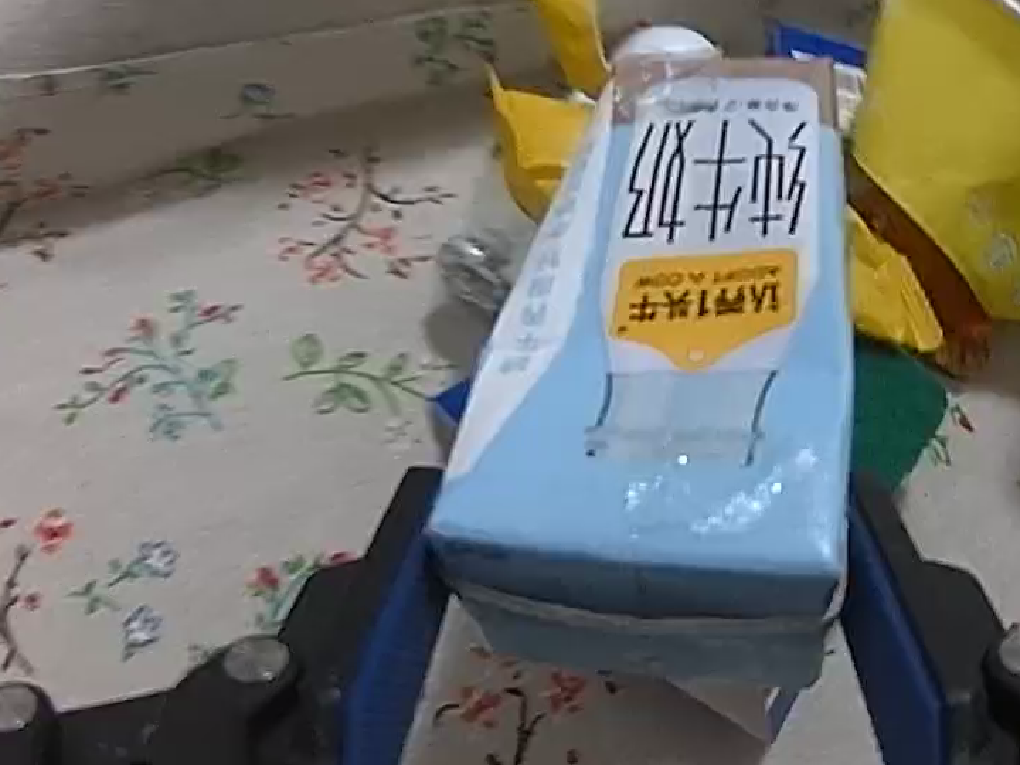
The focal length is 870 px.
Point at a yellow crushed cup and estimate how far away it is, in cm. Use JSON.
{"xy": [985, 128], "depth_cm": 22.9}
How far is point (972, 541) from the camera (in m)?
0.228
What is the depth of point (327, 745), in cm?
6.7
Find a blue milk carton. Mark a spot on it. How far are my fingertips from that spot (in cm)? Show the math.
Where the fingertips would meet: pixel (636, 503), depth ~ 13.1 cm
Blue milk carton: pixel (646, 473), depth ~ 9.8 cm
Forward = object depth - fingertip depth = 9.8 - 13.1 = -3.3 cm
Right of the fingertips ~ 0.1 cm
Down from the fingertips ~ -1.2 cm
Straight-line distance = sqrt(forward**2 + right**2 + down**2) = sqrt((-3.3)**2 + 0.1**2 + (-1.2)**2) = 3.5 cm
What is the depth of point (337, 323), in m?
0.229
